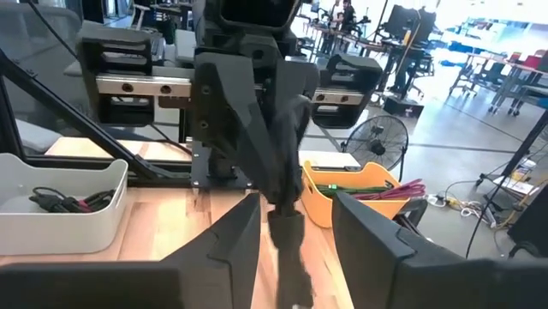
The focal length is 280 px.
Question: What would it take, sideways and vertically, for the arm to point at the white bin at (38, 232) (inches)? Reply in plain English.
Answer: 12.2 inches to the left and 6.3 inches down, then it's aligned.

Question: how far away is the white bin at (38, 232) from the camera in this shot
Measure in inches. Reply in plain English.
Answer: I'd estimate 13.9 inches.

